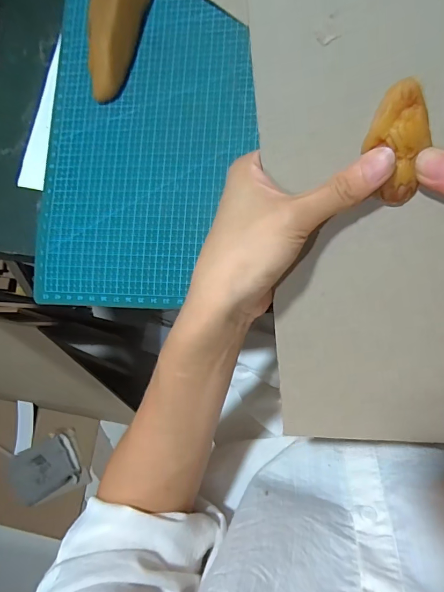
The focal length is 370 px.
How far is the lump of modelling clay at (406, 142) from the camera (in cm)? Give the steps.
Edge pixels: (418, 81), (379, 198)
Real size ≈ 6.4 cm
Size in pixels = √((418 − 379)² + (198 − 81)²) = 123 px
Depth = focal length × real size ÷ size in pixels = 370 × 6.4 ÷ 123 = 19.3 cm
